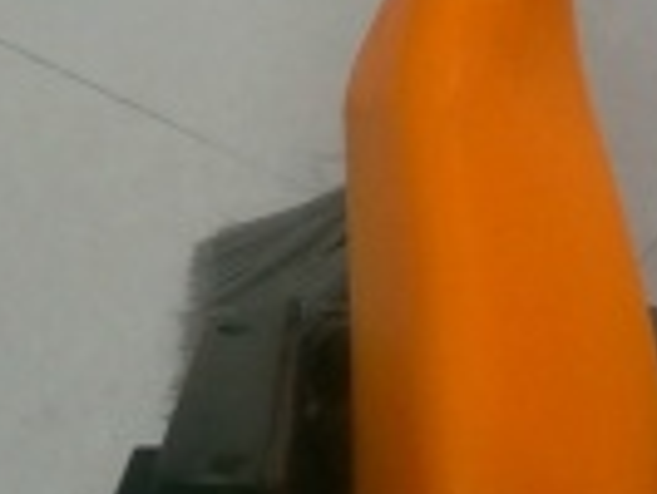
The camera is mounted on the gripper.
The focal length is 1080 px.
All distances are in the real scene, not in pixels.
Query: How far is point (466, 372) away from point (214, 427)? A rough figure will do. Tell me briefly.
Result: The estimated distance from point (214, 427) to point (466, 372) is 2 centimetres.
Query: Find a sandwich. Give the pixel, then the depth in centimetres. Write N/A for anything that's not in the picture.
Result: N/A
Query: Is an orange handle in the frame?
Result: Yes
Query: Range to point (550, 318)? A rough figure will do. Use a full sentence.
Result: From the viewpoint of this photo, point (550, 318) is 9 centimetres away.
